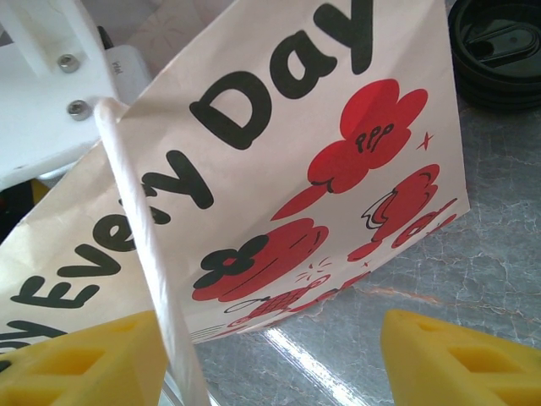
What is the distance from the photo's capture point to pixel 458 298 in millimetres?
249

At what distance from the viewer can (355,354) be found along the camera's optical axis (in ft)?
0.907

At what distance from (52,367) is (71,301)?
55 millimetres

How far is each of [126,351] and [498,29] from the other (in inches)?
11.64

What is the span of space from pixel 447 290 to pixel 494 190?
85 millimetres

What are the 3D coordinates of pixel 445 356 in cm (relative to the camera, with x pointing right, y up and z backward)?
(3.4, -3.1, -6.5)

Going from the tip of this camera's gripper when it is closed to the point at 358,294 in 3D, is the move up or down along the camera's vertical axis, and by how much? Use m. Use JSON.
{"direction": "down", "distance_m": 0.047}

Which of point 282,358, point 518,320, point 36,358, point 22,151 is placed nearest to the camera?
point 36,358

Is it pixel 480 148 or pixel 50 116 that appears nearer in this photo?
pixel 50 116

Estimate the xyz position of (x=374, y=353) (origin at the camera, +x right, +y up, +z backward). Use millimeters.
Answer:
(83, -126, -269)

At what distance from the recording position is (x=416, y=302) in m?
0.263

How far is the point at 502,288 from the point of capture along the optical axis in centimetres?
23.6

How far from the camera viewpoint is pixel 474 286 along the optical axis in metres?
0.245

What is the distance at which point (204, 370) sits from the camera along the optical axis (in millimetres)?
349

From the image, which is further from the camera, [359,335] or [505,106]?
[359,335]

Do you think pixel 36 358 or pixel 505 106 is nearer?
pixel 36 358

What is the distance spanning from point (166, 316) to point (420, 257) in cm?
24.5

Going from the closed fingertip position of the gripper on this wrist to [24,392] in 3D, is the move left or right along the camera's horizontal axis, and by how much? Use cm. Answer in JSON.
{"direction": "left", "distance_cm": 4.4}

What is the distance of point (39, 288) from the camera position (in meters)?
0.104

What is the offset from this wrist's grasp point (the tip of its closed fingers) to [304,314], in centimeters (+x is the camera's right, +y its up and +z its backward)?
(2.8, -7.1, -21.4)

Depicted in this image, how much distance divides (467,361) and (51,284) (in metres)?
0.118

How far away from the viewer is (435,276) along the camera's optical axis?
10.24 inches

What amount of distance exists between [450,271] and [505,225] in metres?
0.053

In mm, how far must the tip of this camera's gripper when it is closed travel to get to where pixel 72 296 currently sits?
74

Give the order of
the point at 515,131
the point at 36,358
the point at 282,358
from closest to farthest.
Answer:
the point at 36,358 → the point at 515,131 → the point at 282,358

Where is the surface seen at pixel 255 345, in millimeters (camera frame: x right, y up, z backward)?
(-18, -144, -326)

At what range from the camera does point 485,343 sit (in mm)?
70
